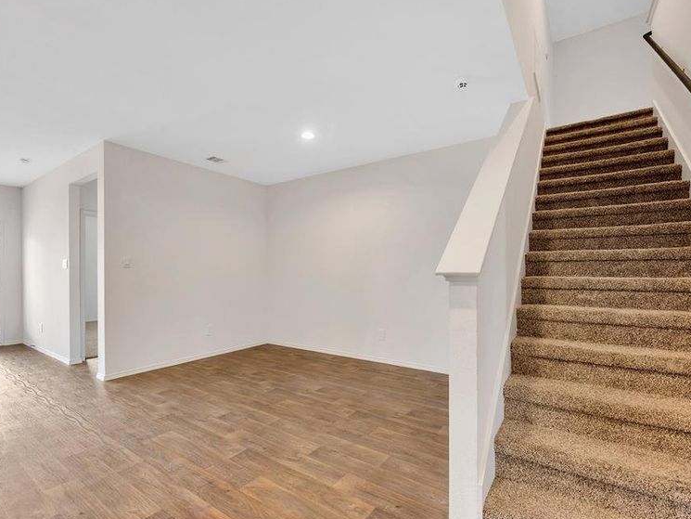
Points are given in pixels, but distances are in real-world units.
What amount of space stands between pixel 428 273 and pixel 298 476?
2724mm

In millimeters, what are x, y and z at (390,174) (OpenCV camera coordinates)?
(566, -1076, 4454)

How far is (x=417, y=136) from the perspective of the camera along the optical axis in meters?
3.73

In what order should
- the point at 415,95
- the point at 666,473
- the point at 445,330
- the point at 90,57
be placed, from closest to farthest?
the point at 666,473 → the point at 90,57 → the point at 415,95 → the point at 445,330

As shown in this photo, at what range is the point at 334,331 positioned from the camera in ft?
15.8

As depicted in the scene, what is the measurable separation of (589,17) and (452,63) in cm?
421

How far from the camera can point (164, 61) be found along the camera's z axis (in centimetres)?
233

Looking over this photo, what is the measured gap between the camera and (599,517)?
1330 millimetres

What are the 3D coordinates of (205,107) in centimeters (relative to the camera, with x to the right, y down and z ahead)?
(-121, -131, 297)

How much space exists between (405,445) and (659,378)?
1.42 metres

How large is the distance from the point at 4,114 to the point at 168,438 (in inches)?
125

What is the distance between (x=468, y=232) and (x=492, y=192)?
37cm

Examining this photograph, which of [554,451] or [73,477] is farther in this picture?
[73,477]

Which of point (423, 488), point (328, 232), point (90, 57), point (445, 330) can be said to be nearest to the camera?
point (423, 488)

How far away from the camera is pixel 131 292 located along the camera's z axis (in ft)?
12.4

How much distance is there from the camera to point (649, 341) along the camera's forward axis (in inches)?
71.8

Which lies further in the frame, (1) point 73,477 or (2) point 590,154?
(2) point 590,154

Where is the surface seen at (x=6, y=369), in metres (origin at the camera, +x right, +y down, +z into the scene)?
(-4.07, 1.32, 3.94)

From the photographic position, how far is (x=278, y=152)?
13.6ft

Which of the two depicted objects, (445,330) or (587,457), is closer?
(587,457)

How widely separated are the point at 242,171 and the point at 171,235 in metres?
1.34

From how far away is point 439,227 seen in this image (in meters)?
4.08

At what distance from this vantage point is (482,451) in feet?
4.77
